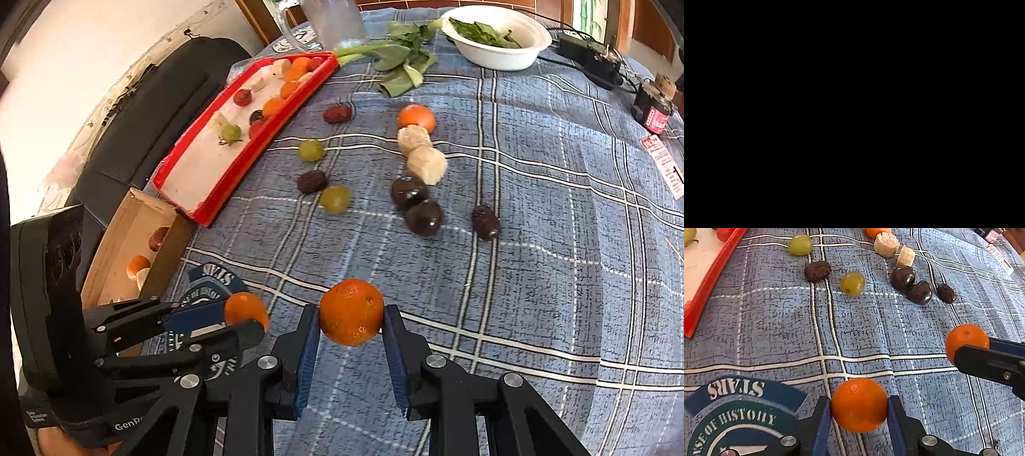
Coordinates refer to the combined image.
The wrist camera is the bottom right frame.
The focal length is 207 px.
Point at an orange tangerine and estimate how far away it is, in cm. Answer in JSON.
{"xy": [859, 405], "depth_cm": 10.9}
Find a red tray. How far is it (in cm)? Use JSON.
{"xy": [711, 275], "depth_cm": 13.7}
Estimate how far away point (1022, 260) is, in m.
0.375
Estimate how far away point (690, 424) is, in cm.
11.1
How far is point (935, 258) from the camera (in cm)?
26.5
